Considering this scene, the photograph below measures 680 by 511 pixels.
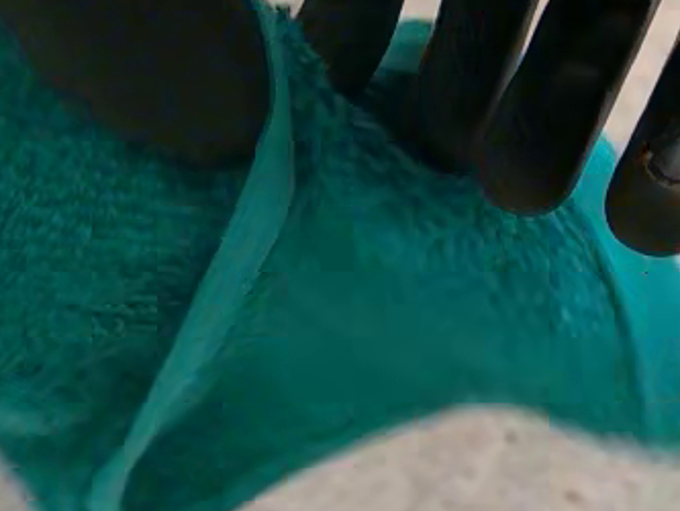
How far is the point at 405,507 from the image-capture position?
534 millimetres

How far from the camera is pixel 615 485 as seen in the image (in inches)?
20.98

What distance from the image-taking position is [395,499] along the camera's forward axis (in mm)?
535

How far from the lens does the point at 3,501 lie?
0.541 m

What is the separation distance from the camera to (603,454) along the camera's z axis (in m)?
0.535

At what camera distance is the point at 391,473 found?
0.538m

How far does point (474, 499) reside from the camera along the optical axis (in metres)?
0.534

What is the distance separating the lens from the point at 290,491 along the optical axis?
0.536 m
